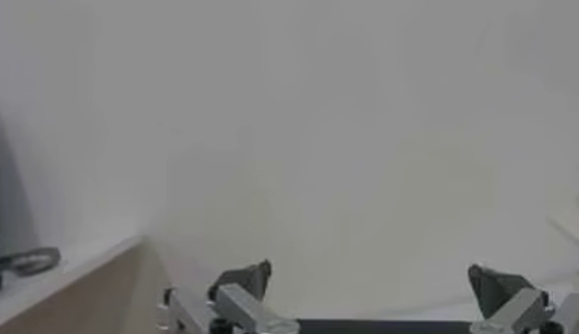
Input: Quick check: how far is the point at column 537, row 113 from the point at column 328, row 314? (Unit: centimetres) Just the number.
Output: 43.2
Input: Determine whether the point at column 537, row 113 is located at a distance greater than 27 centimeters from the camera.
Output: Yep.
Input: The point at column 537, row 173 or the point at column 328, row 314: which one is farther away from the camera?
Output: point at column 328, row 314
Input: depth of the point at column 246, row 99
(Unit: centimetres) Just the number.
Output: 76.8
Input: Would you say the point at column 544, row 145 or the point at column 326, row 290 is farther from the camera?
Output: point at column 326, row 290
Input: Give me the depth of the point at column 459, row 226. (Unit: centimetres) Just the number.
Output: 71.2
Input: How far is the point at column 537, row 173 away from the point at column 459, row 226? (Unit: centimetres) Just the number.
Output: 13.4
